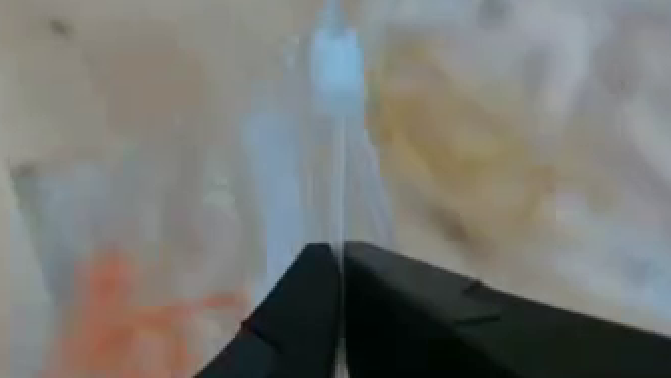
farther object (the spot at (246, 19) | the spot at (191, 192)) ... the spot at (246, 19)
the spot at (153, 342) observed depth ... 0.203 m
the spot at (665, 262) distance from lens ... 0.234 m
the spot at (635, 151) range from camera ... 0.253 m
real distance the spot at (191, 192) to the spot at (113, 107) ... 0.048 m
